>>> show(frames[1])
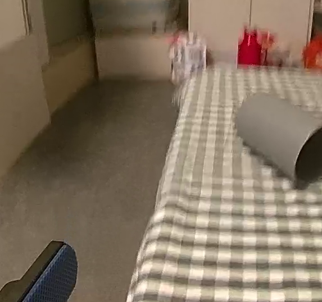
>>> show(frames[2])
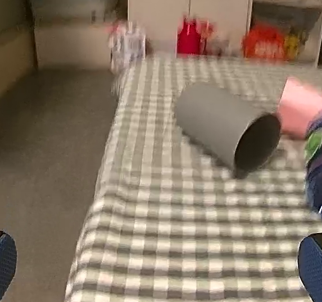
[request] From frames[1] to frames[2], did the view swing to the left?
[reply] no
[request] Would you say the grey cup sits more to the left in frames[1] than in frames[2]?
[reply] no
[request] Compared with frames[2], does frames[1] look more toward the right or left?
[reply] left
